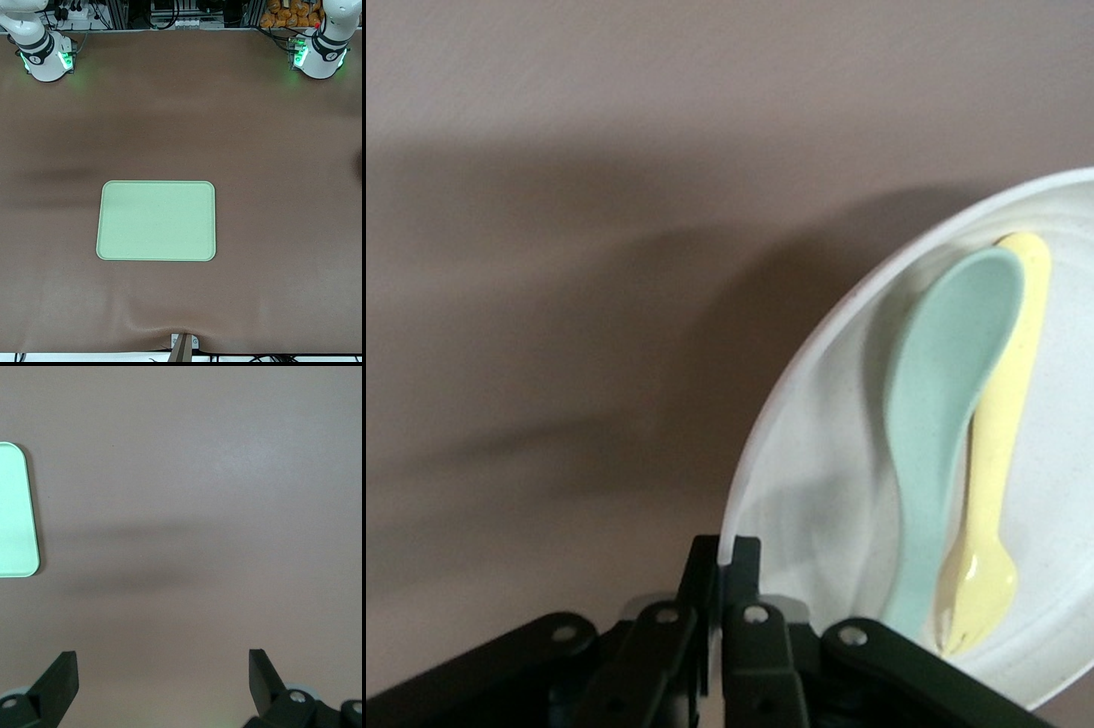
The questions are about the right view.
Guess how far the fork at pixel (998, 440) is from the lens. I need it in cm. 20 cm.
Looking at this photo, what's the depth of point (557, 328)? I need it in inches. 8 in.
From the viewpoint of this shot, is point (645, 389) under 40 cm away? Yep.
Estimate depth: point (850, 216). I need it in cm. 21 cm.
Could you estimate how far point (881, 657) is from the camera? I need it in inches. 4 in.
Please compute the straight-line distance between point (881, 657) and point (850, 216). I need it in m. 0.16 m.
